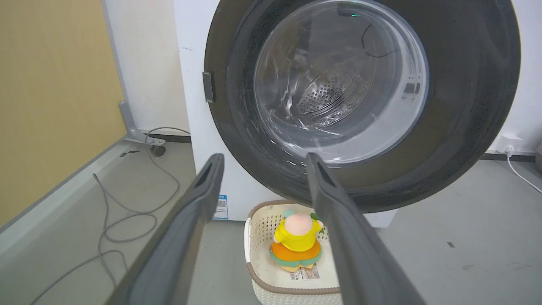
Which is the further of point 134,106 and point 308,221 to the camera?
point 134,106

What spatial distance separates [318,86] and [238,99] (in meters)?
0.189

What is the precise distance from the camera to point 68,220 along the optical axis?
0.670 meters

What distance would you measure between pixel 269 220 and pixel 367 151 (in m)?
0.323

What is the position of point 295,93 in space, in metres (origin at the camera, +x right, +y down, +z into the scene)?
(0.061, -0.127, 0.491)

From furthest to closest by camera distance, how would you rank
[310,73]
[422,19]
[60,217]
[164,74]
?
[164,74], [60,217], [310,73], [422,19]

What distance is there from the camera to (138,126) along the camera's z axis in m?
1.088

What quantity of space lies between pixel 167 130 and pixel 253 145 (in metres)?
0.804

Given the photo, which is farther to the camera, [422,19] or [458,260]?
[458,260]

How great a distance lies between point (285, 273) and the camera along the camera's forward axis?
554mm

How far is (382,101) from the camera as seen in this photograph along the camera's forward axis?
47.0 cm

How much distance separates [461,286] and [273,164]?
0.627 meters

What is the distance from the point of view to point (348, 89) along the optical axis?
1.573 feet

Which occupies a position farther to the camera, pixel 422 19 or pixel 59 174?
pixel 59 174

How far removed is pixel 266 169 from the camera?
1.588 feet

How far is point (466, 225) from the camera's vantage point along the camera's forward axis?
71.2cm

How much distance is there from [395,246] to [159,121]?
3.781 ft

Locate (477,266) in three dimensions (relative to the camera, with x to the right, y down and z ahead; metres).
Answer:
(0.630, 0.360, 0.583)

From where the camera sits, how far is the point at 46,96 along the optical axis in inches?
24.94

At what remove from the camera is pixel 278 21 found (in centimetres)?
38.6

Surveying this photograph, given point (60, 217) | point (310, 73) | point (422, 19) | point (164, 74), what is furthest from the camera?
point (164, 74)

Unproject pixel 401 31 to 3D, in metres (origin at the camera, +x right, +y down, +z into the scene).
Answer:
(0.256, -0.225, 0.390)

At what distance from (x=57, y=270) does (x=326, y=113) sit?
831mm
